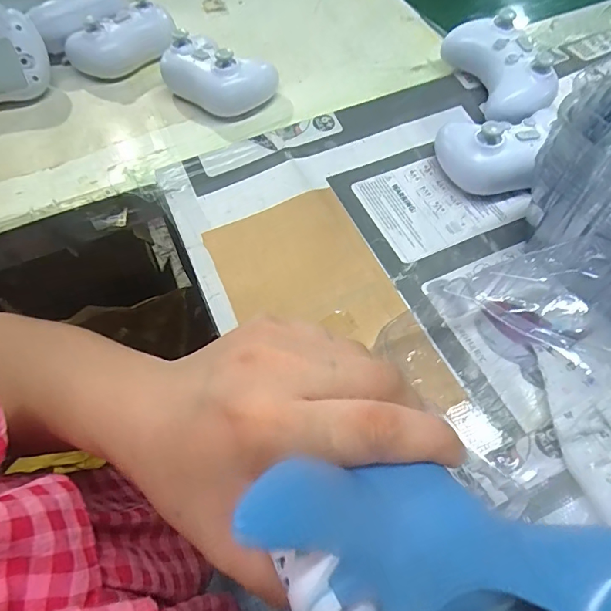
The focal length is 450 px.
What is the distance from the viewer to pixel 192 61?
410 millimetres

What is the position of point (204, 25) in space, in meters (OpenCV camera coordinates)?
(-0.119, -0.331, 0.531)

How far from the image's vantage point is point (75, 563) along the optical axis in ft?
0.589

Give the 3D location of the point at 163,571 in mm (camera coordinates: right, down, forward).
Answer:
(-76, 143, 241)

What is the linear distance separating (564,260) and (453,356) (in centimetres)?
11.0

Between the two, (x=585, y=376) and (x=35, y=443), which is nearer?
(x=35, y=443)

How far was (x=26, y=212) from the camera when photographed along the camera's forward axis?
1.187ft

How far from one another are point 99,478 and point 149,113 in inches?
12.99

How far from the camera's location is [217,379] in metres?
0.156

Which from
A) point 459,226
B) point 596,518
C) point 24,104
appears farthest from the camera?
point 24,104

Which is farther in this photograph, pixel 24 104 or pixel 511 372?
pixel 24 104

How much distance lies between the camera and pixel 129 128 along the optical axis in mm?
419

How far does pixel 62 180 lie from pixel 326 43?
31.4 centimetres

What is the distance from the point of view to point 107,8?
1.496ft

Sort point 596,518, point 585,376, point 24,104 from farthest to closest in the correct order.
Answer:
point 24,104, point 585,376, point 596,518

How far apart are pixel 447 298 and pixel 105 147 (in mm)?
324

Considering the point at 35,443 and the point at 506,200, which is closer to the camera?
the point at 35,443

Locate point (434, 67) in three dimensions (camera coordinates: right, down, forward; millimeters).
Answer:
(129, -238, 449)

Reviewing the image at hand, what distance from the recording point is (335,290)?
12.93 inches

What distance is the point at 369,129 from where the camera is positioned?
402mm

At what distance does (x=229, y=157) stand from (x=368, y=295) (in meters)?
0.177

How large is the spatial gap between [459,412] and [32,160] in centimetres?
40.7

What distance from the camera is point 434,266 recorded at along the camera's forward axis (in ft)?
1.087
